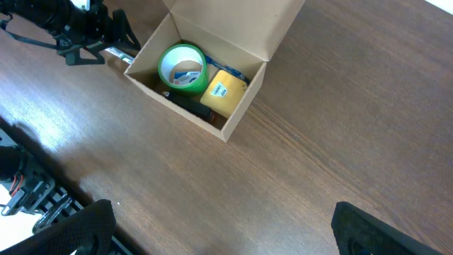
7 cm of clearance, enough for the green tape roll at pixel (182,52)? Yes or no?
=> no
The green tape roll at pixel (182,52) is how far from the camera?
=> Approximately 44 cm.
